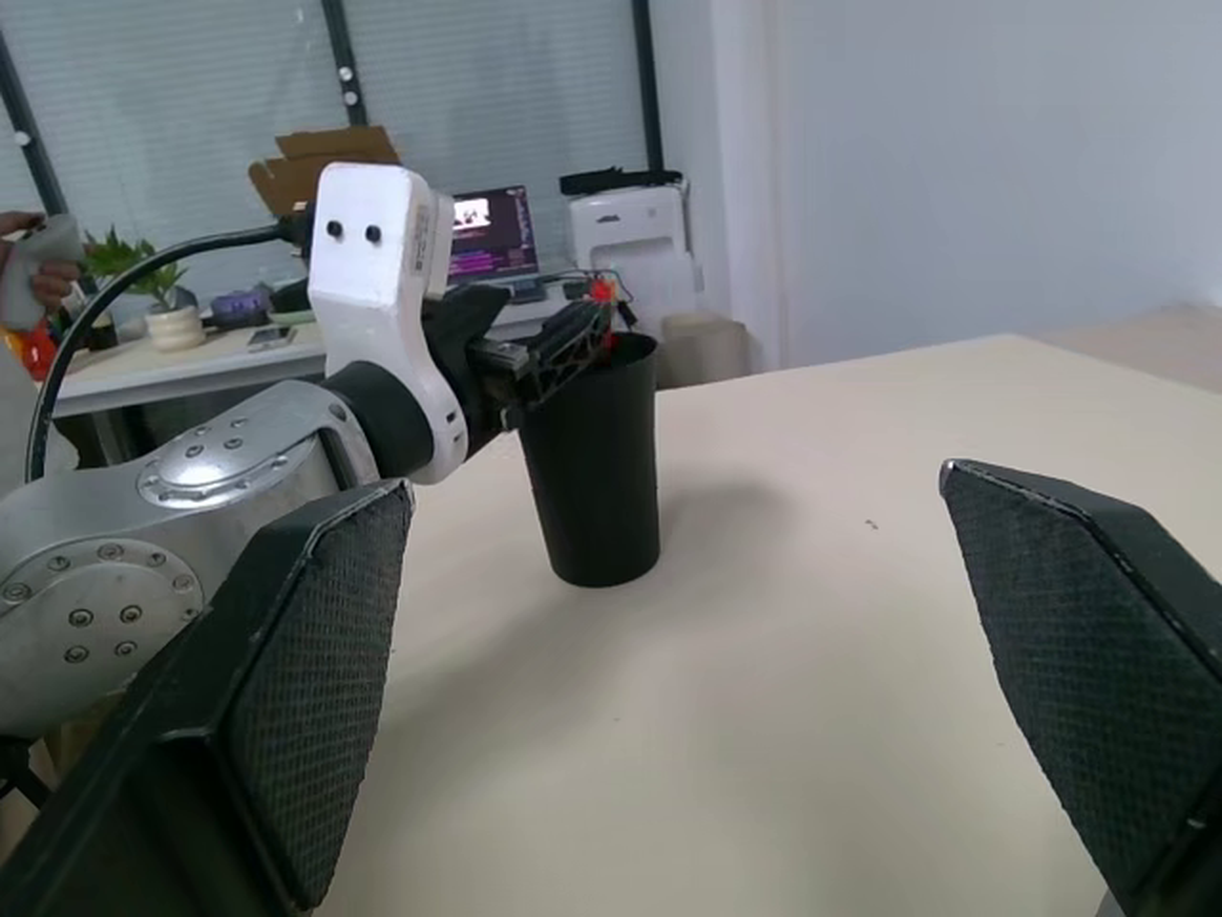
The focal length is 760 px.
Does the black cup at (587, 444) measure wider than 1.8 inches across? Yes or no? Yes.
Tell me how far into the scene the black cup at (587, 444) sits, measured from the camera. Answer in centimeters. 33.0 centimeters, roughly.
